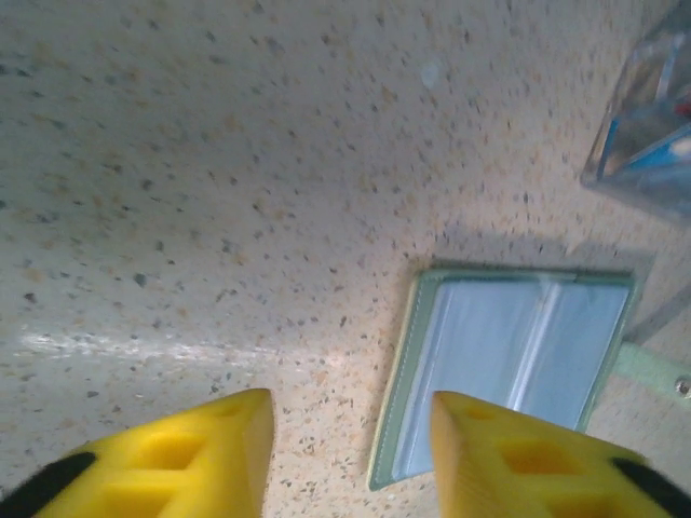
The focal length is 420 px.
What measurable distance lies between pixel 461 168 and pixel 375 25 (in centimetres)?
6.2

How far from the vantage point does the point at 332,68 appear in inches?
5.16

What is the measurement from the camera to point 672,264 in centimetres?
25.4

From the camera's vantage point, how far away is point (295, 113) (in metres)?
0.130

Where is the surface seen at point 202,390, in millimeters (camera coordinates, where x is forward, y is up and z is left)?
(146, -46, 50)

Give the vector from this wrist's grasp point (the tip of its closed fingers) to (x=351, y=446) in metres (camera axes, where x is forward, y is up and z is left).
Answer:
(0.092, -0.049, -0.001)

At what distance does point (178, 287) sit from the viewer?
0.431 ft

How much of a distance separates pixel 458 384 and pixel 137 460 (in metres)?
0.150

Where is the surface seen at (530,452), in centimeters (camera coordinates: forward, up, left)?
(7.1, -3.3, -3.1)

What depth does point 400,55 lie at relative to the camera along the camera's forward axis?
0.139 m

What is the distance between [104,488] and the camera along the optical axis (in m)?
0.057

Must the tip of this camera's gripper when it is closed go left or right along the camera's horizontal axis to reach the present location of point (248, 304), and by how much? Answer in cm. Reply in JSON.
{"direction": "left", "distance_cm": 3.4}

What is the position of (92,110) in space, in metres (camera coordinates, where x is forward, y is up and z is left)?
(0.108, 0.038, 0.066)

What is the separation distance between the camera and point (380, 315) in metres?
0.169

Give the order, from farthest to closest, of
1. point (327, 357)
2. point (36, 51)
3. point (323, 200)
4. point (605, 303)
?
1. point (605, 303)
2. point (327, 357)
3. point (323, 200)
4. point (36, 51)

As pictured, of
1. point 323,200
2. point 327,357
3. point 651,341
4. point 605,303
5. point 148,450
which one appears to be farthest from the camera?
point 651,341

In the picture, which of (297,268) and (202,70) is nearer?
(202,70)

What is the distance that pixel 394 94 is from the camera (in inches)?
5.62

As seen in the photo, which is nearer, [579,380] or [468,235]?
[468,235]

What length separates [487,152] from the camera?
0.548 feet

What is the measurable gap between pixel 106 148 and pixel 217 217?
3.5 cm

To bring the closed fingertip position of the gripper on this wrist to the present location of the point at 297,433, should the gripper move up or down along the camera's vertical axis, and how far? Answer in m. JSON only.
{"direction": "down", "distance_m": 0.037}

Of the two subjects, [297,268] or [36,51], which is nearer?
[36,51]

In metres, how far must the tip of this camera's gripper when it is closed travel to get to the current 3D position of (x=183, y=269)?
0.071

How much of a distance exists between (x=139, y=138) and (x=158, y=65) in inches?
0.79

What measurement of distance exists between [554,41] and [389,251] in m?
0.106
